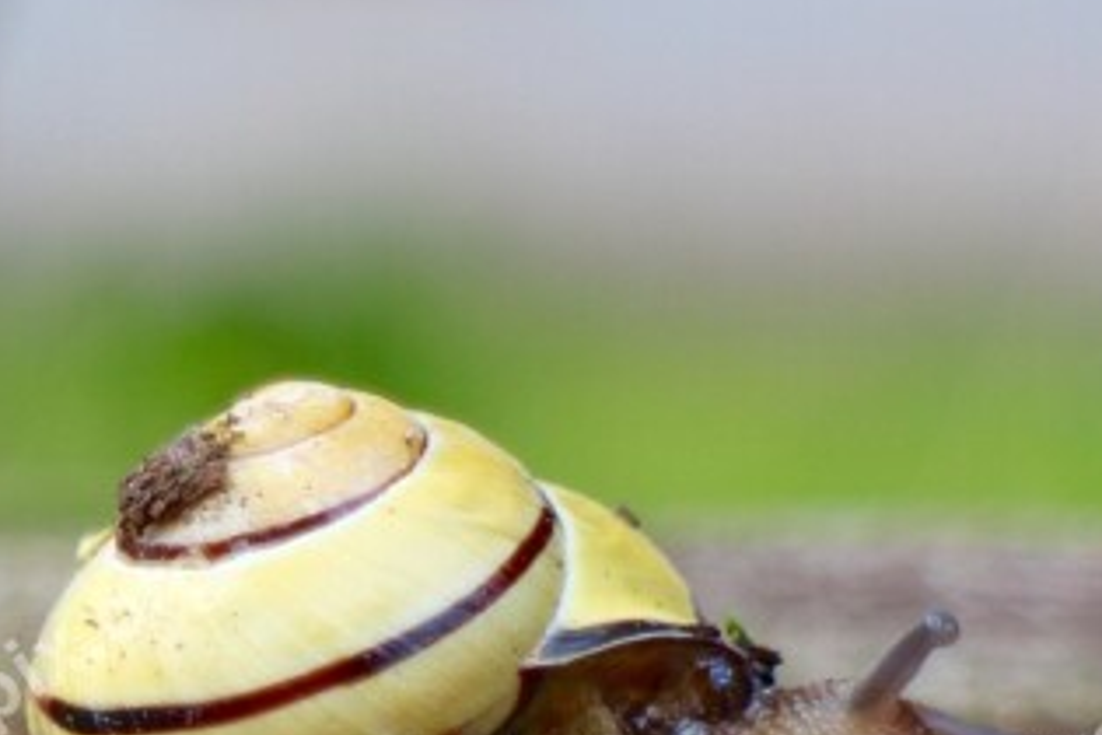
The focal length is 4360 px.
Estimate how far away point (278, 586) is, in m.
0.155
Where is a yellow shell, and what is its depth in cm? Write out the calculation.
Location: (316, 621)
Edge pixels: (29, 726), (617, 516)
Size in the image = sqrt((617 - 29)^2 + (726 - 516)^2) = 624 px
True size: about 2.2 cm
Depth = focal length * true size / size in the image = 4360 * 2.2 / 624 = 15.4 cm
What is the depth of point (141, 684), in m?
0.153
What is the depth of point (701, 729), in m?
0.163
